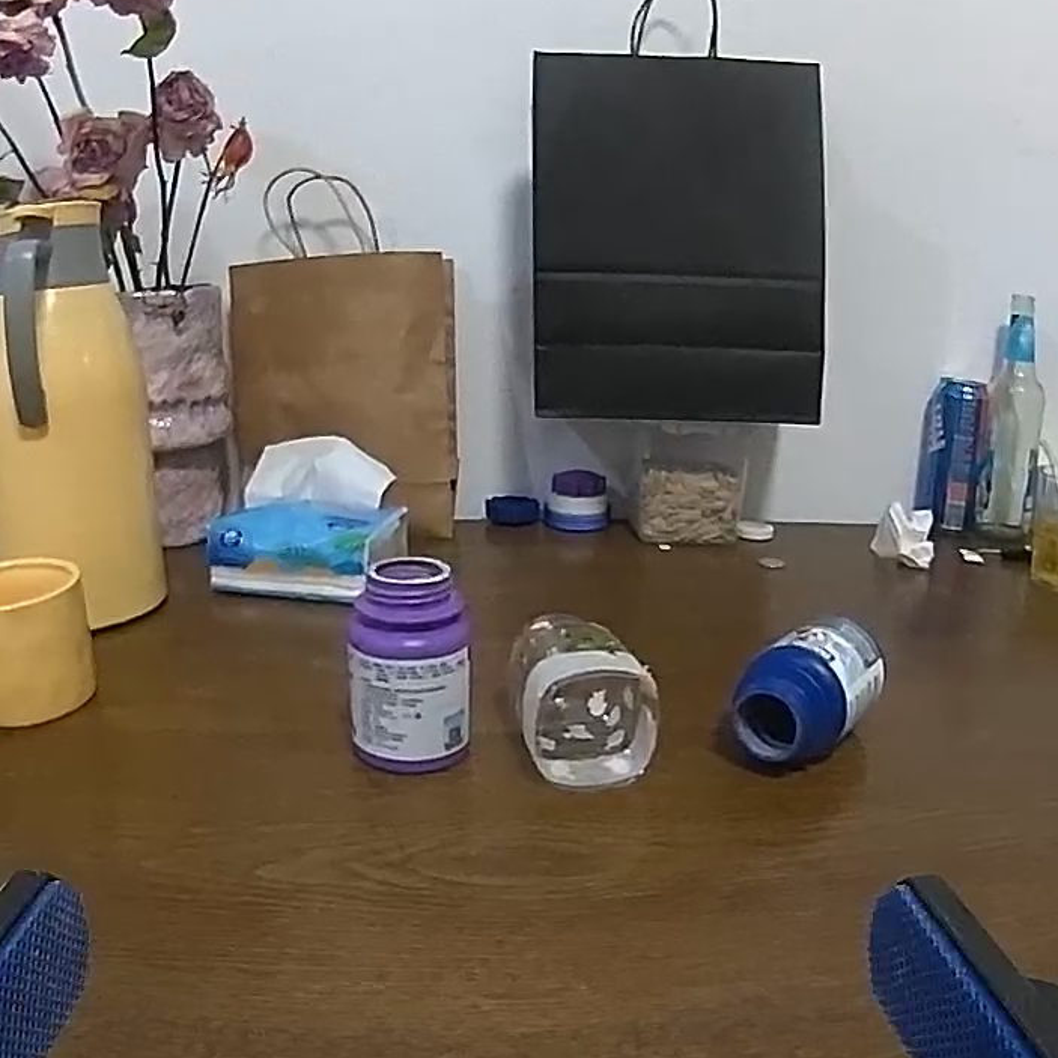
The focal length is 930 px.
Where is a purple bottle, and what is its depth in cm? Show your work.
Location: (410, 634)
Edge pixels: (348, 665), (468, 665)
Apparent size = 468 - 348 = 120 px
Physical size ≈ 5.8 cm
Depth = focal length * physical size / apparent size = 930 * 5.8 / 120 = 45.0 cm
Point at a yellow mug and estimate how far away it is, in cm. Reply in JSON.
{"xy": [9, 634], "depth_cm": 47.8}
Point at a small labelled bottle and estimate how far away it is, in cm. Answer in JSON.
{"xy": [811, 681], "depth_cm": 44.2}
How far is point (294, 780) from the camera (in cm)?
45.4
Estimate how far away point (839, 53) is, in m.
0.754
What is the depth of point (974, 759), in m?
0.466
